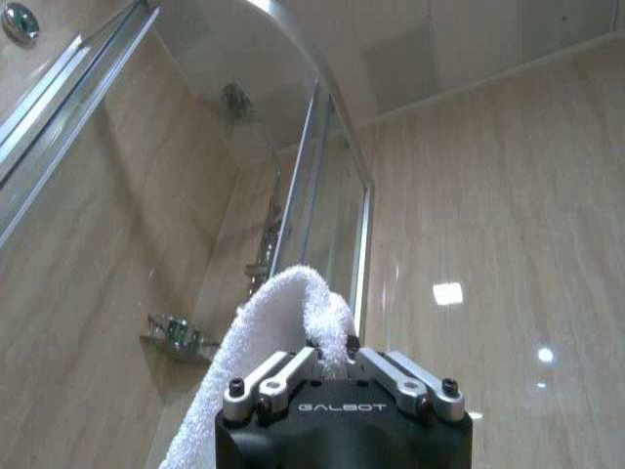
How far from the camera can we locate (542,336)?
2.775ft

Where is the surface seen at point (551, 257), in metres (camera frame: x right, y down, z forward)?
(0.689, 0.034, 0.921)

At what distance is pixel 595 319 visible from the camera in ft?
2.664

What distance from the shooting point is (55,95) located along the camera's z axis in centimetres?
103.9

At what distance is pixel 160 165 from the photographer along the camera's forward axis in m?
1.434

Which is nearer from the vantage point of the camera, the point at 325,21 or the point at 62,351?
the point at 62,351

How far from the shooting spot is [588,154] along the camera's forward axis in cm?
100.8

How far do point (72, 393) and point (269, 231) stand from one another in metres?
0.853

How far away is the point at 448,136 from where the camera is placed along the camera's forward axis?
1301 mm

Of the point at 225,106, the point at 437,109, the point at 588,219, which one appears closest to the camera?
the point at 588,219

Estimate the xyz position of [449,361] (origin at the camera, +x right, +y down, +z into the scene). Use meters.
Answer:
(0.392, 0.263, 0.927)

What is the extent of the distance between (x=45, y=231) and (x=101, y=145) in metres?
0.320

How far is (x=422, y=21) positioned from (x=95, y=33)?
1.234 meters

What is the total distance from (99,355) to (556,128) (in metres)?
1.730

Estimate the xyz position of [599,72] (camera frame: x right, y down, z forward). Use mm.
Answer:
(1008, -453, 1121)

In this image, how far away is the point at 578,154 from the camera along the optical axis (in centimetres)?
102.2

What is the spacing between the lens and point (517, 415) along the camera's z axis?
0.799 meters

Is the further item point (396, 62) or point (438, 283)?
point (396, 62)

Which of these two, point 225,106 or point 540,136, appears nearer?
point 540,136

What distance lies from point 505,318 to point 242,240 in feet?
3.822

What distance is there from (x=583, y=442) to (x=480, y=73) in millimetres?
1065

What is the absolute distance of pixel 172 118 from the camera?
4.973 ft

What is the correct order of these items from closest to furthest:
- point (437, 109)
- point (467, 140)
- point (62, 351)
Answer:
point (62, 351)
point (467, 140)
point (437, 109)
